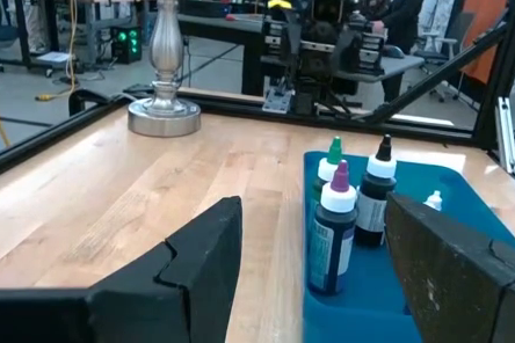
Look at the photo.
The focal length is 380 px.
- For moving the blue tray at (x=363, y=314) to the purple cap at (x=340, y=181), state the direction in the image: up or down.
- Up
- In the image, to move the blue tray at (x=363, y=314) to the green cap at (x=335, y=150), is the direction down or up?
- Up
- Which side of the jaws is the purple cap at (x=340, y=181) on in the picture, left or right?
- Right
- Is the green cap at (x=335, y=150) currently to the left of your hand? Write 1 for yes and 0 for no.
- 0
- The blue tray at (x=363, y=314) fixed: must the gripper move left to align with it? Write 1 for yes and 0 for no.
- 0
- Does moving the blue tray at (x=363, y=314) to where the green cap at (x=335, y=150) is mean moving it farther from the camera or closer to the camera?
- Farther
